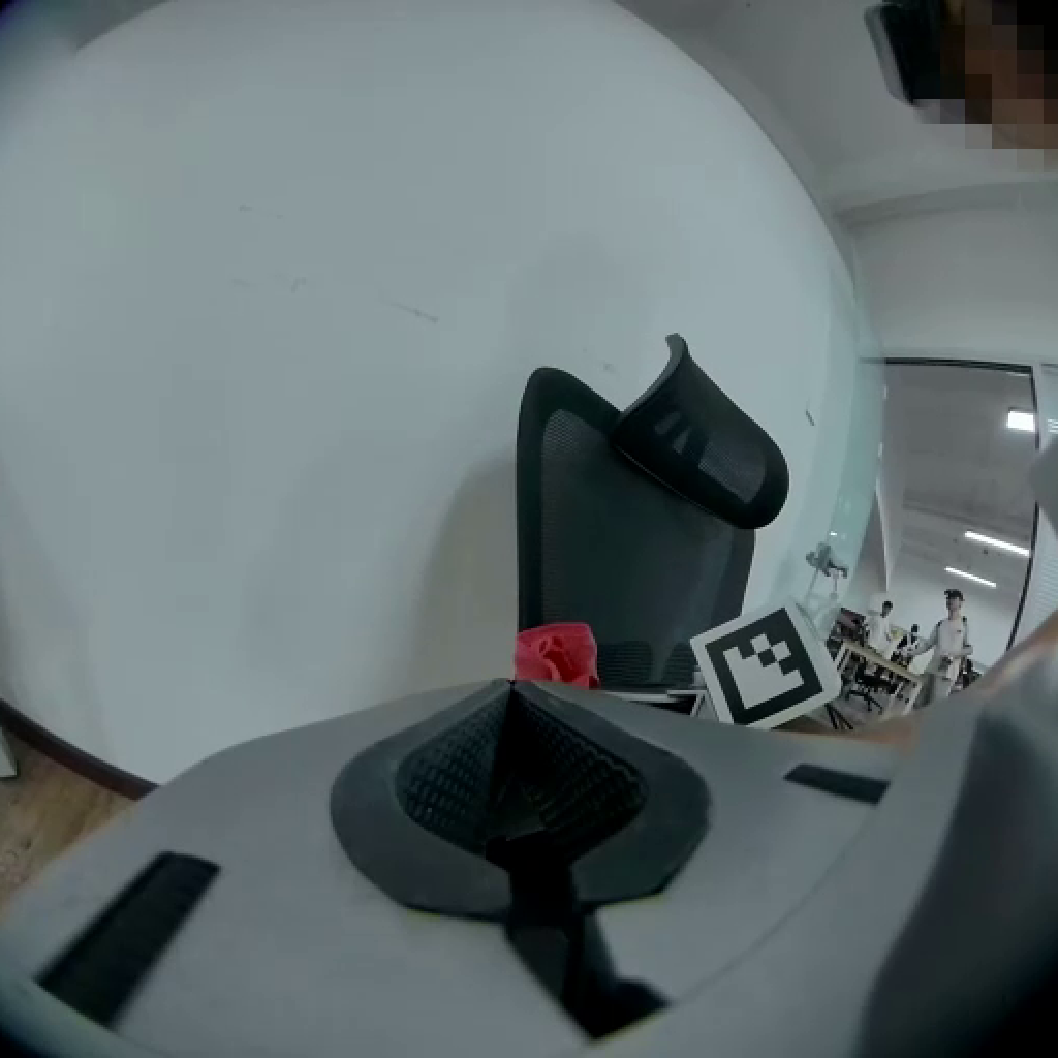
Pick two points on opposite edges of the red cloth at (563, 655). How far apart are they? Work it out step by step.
True size ≈ 6.8 cm
Edge pixels: (515, 655), (596, 655)
Size in the image = 596 - 515 = 81 px
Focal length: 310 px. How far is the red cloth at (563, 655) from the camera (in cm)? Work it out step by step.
Depth = focal length × true size / size in the image = 310 × 6.8 / 81 = 26.0 cm
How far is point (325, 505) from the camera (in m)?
0.330
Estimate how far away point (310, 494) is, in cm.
32.2
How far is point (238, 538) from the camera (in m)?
0.297
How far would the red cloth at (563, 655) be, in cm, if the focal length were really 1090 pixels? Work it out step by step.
Depth = focal length × true size / size in the image = 1090 × 6.8 / 81 = 91.5 cm
